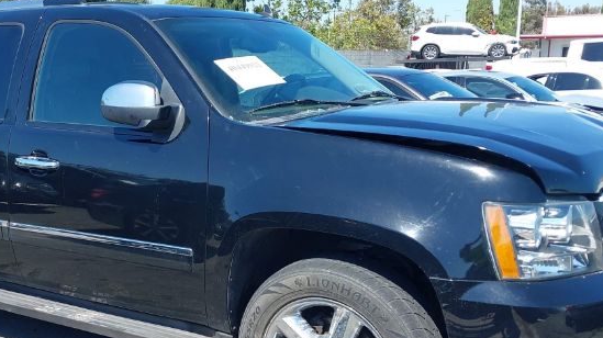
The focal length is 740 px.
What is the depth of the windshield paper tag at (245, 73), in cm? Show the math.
Opposite edges: (214, 61), (285, 82)
Actual size ≈ 35.6 cm
Size in pixels = sqrt((285 - 214)^2 + (82 - 61)^2) = 74 px
Distance from the camera = focal length * actual size / size in pixels = 740 * 35.6 / 74 = 356.0 cm
